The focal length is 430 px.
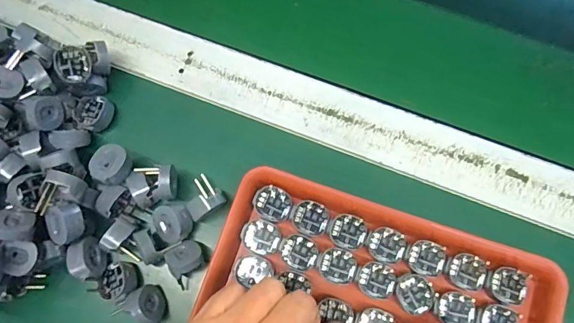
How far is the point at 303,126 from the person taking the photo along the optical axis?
0.35 meters

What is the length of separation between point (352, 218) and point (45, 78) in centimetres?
24.9

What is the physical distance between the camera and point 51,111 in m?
0.32

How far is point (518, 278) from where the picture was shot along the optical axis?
0.31 m

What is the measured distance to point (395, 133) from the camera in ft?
1.15

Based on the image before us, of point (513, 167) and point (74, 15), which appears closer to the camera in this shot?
point (513, 167)

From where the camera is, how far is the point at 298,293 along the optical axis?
25.6 centimetres

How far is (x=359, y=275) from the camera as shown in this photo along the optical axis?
31.2 centimetres

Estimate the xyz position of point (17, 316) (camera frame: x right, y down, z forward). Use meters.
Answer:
(-0.202, 0.116, 0.322)

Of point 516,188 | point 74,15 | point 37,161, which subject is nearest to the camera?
point 37,161

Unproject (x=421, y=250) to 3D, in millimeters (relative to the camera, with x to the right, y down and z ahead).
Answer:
(98, 65, 314)

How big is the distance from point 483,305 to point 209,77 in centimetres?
27.4

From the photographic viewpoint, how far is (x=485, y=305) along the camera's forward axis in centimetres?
30.4

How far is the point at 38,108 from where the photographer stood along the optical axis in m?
0.31

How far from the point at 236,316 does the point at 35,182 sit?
0.17m

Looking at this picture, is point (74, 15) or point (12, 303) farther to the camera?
point (74, 15)

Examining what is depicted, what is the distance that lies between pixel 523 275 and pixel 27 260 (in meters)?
0.34

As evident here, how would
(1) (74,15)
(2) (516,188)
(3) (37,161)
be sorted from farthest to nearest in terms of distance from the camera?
(1) (74,15), (2) (516,188), (3) (37,161)

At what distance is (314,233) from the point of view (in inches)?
12.53

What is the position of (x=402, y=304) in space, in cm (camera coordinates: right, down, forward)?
(8.2, 10.1, 30.6)

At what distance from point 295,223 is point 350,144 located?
7.9 centimetres

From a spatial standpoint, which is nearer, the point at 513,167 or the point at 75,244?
the point at 75,244

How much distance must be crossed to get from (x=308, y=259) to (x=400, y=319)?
0.08 m
